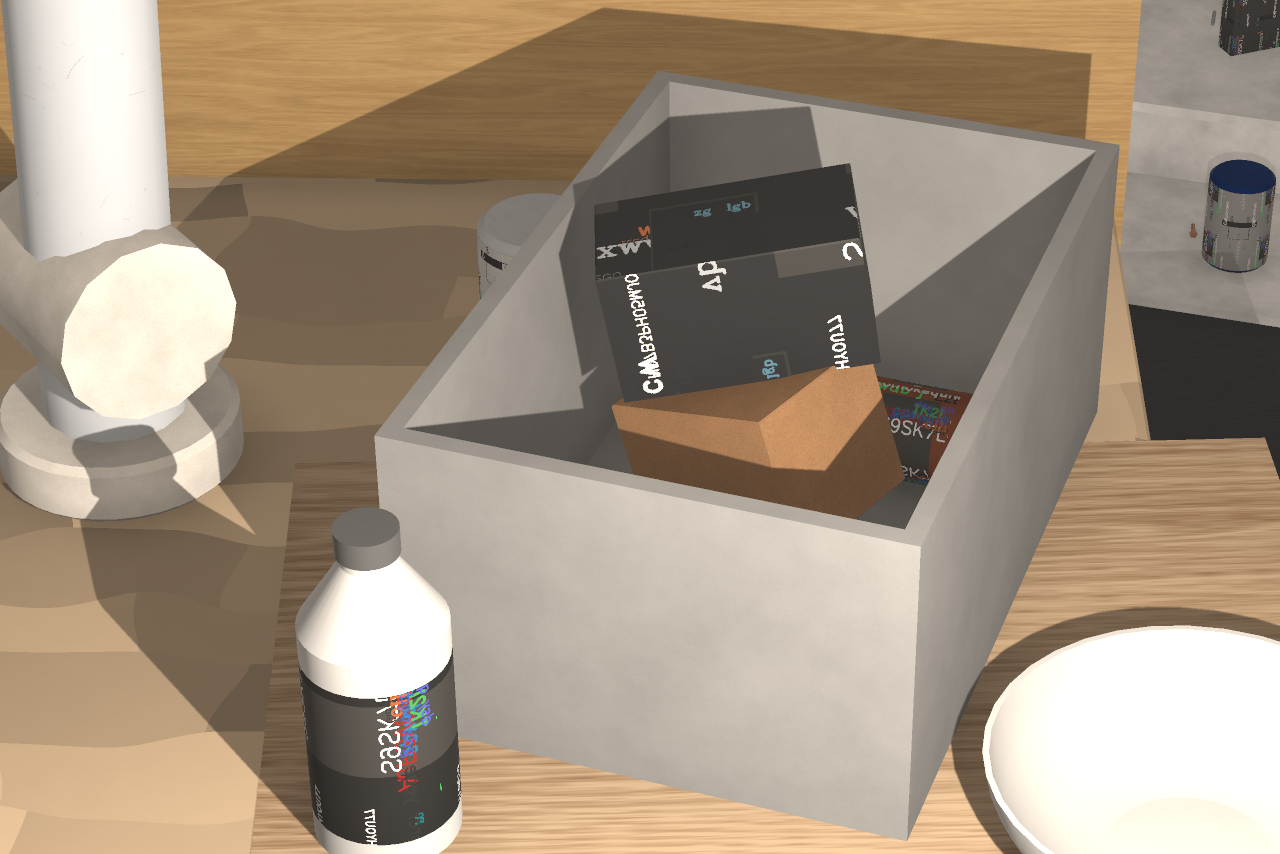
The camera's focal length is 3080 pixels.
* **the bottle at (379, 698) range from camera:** 1.37 meters
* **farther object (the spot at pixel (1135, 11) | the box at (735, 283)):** the spot at pixel (1135, 11)
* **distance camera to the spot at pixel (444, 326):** 1.81 meters
